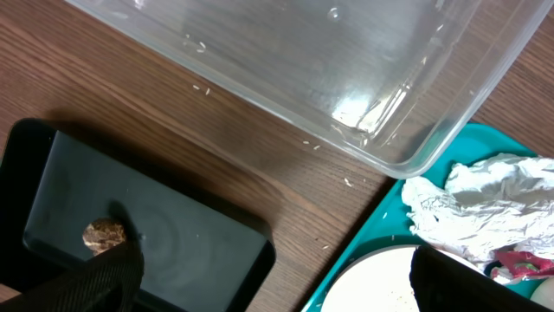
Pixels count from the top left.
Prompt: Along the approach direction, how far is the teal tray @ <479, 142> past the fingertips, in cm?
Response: Estimated 17.5 cm.

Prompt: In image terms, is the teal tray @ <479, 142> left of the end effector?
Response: no

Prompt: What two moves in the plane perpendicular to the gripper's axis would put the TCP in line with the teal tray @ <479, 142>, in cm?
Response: Move the gripper 19.3 cm right and 3.2 cm down.

